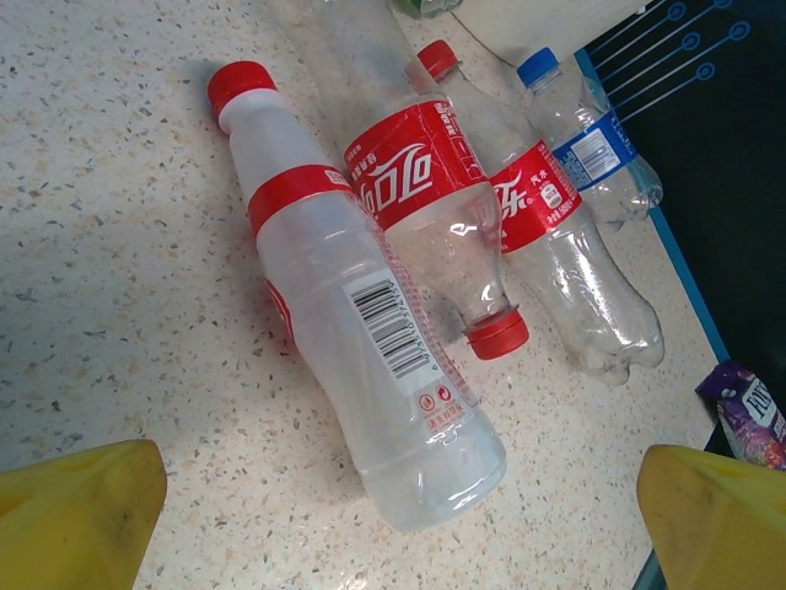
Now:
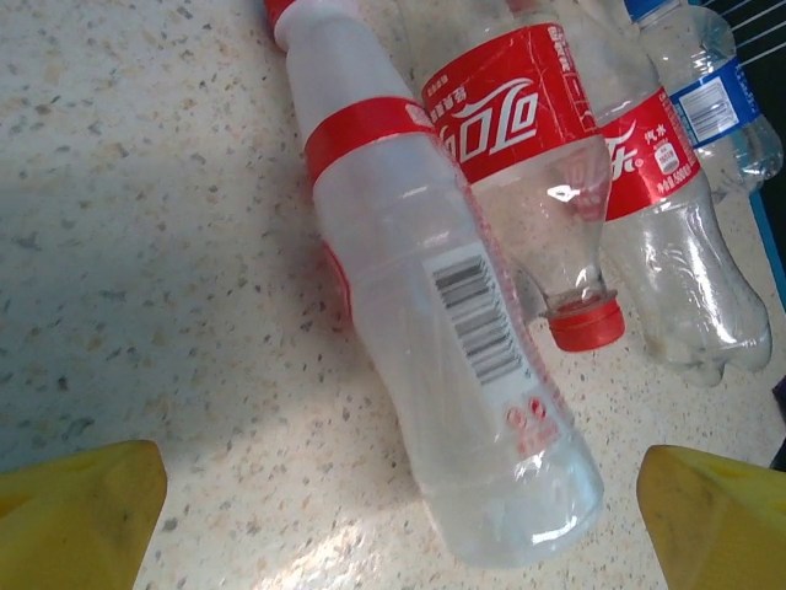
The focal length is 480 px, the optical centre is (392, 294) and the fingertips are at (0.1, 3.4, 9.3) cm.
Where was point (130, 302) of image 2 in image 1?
[109, 339]
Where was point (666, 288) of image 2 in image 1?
[573, 304]
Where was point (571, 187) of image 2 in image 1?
[468, 224]
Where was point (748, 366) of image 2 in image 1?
[651, 364]
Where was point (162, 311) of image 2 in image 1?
[136, 345]
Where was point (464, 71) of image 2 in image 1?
[373, 141]
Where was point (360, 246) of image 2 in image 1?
[294, 280]
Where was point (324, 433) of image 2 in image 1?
[278, 440]
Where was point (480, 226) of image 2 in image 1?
[389, 257]
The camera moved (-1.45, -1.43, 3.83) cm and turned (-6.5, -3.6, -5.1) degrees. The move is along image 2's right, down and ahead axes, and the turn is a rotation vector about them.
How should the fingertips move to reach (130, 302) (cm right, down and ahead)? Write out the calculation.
Same point in image 1: (109, 339)
Lens distortion: small
Without the rotation = (109, 339) rotated by (6.5, 3.6, 5.1) degrees = (148, 261)
Disparity in y = 261 - 302 = -41 px
Pixels from centre = 261 - 294 = -33 px
Depth = (focal length * move down - pixels from centre * move ahead) / disparity = (480 * (-1.43) - (-33) * 3.83) / (-41) = (-686.4 - (-126.39)) / (-41) = -560.01 / (-41) = 13.7 cm
Right of the camera = (x - centre x) * depth / focal length = (130 - 392) * 13.7 / 480 = -7.5 cm
Down from the camera = (y - centre y) * depth / focal length = (302 - 294) * 13.7 / 480 = 0.2 cm
Offset = (right, down, depth) - fingertips = (-7.5, 0.2, 13.7) - (0.1, 3.4, 9.3) = (-7.6, -3.2, 4.4) cm
Is that point where the fingertips would close? no
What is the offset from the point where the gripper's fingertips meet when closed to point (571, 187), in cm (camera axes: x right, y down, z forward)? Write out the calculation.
Same point in image 1: (468, 224)
Lens distortion: small
Without the rotation = (468, 224) rotated by (6.5, 3.6, 5.1) degrees = (510, 175)
Disparity in x = 510 - 571 = -61 px
Pixels from centre = 510 - 392 = 118 px
Depth = (focal length * move right - pixels from centre * move ahead) / disparity = (480 * (-1.45) - 118 * 3.83) / (-61) = (-696 - 451.94) / (-61) = -1147.94 / (-61) = 18.8 cm
Right of the camera = (x - centre x) * depth / focal length = (571 - 392) * 18.8 / 480 = 7.0 cm
Down from the camera = (y - centre y) * depth / focal length = (187 - 294) * 18.8 / 480 = -4.2 cm
Offset = (right, down, depth) - fingertips = (7.0, -4.2, 18.8) - (0.1, 3.4, 9.3) = (6.9, -7.6, 9.5) cm
Is that point where the fingertips would close? no
